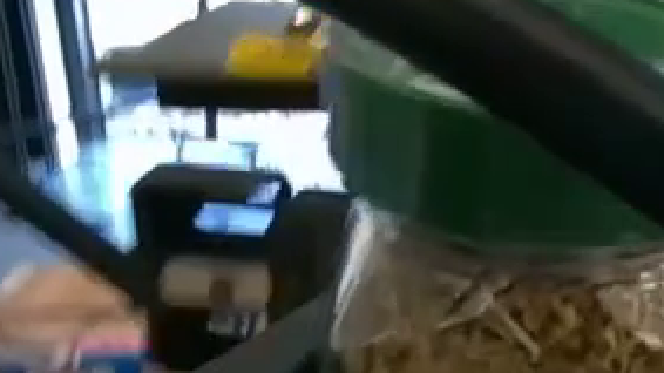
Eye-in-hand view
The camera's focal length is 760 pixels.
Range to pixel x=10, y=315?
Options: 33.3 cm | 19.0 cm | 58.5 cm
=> 58.5 cm
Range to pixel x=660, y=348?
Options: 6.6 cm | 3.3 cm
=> 6.6 cm
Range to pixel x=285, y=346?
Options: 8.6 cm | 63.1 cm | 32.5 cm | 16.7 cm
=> 8.6 cm
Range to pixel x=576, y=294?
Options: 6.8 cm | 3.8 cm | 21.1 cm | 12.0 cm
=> 6.8 cm
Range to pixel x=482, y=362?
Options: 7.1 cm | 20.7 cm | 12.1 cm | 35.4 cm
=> 7.1 cm
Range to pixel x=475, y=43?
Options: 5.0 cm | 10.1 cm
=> 5.0 cm
